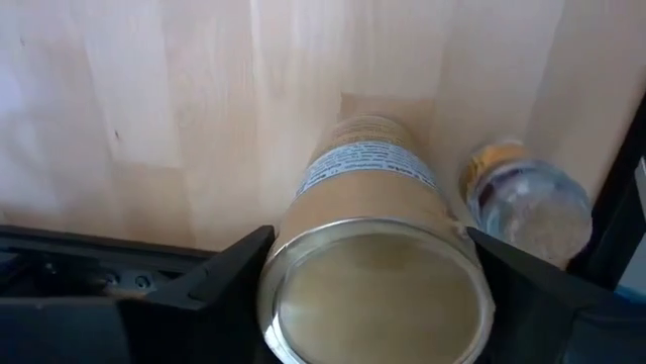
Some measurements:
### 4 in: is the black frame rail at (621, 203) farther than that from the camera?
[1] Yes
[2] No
[1]

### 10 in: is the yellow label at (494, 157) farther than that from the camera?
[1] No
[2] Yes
[1]

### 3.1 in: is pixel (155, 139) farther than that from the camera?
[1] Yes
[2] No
[1]

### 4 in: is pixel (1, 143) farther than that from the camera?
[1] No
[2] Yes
[2]

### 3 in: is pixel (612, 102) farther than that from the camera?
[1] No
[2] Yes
[2]

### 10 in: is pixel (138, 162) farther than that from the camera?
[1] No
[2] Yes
[1]

